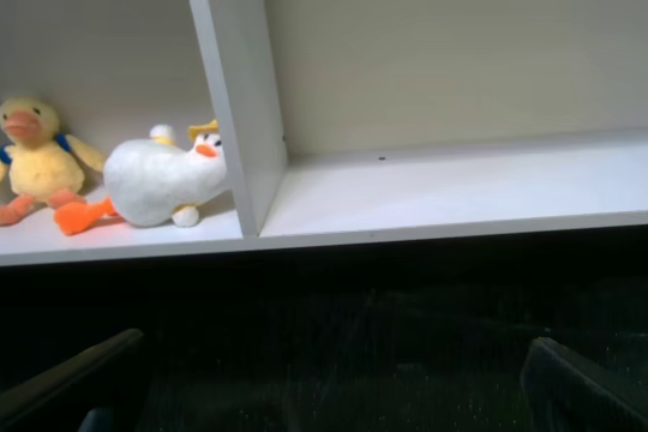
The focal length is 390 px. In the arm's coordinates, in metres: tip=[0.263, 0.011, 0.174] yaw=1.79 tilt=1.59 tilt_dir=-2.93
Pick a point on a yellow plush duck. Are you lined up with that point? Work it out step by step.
Yellow plush duck: at (36, 160)
Going straight down, the gripper lands: below the image
Gap right in the image ≈ -0.319 m
Gap up in the image ≈ 0.306 m
Image right, in the arm's axes = (cos(yaw), sin(yaw)) = (cos(1.79), sin(1.79)) = (-0.217, 0.976)
Image up, in the arm's axes = (-sin(yaw), cos(yaw)) = (-0.976, -0.217)
Move = gap right * image right + gap up * image up = -0.319 * (-0.217, 0.976) + 0.306 * (-0.976, -0.217) = (-0.229, -0.378) m
Goal = tip + move = (0.263, 0.011) + (-0.229, -0.378) = (0.034, -0.367) m
Distance to move = sqrt((-0.229)^2 + (-0.378)^2) = 0.442 m
Lined up (within 0.02 m)? 0.442 >= 0.02, so no
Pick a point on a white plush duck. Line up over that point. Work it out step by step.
White plush duck: at (165, 179)
Going straight down, the gripper lands: below the image
Gap right in the image ≈ -0.153 m
Gap up in the image ≈ 0.231 m
Image right, in the arm's axes = (cos(yaw), sin(yaw)) = (cos(1.79), sin(1.79)) = (-0.217, 0.976)
Image up, in the arm's axes = (-sin(yaw), cos(yaw)) = (-0.976, -0.217)
Move = gap right * image right + gap up * image up = -0.153 * (-0.217, 0.976) + 0.231 * (-0.976, -0.217) = (-0.192, -0.199) m
Goal = tip + move = (0.263, 0.011) + (-0.192, -0.199) = (0.071, -0.188) m
Distance to move = sqrt((-0.192)^2 + (-0.199)^2) = 0.277 m
Lined up already (within 0.02 m)? 0.277 >= 0.02, so no
